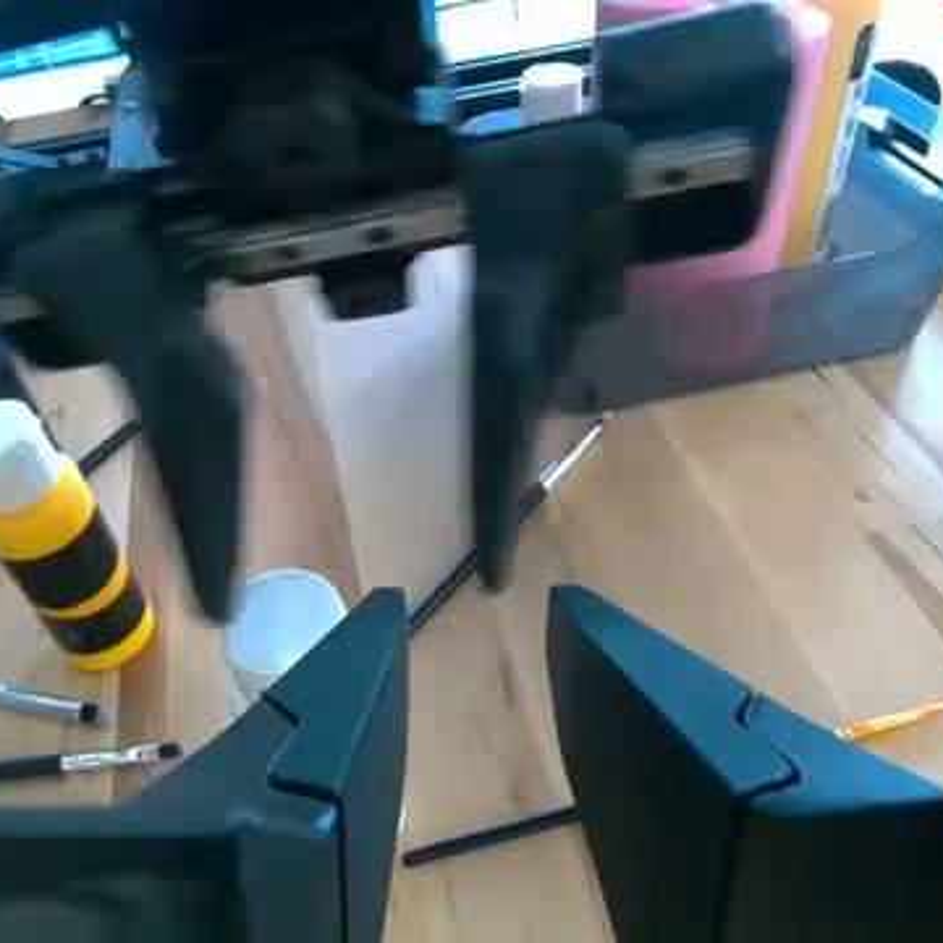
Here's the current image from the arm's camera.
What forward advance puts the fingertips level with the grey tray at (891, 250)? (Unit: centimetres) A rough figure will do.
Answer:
I'd say 24 cm.
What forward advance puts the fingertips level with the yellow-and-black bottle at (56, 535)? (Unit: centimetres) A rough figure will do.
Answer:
I'd say 13 cm.
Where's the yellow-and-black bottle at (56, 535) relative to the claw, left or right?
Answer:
Left.
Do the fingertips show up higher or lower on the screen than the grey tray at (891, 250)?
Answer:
The fingertips are lower in the image.
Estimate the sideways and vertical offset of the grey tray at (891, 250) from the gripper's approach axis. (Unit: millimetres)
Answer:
To center the grey tray at (891, 250) on the tool axis, the gripper moves 173 mm to the right and 22 mm up.
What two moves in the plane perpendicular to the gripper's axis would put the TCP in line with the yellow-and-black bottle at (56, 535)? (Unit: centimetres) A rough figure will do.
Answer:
Shift 12 cm to the left and 5 cm down.
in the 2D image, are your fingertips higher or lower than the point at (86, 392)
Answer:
In the 2D image, the fingertips appear lower than the point at (86, 392).
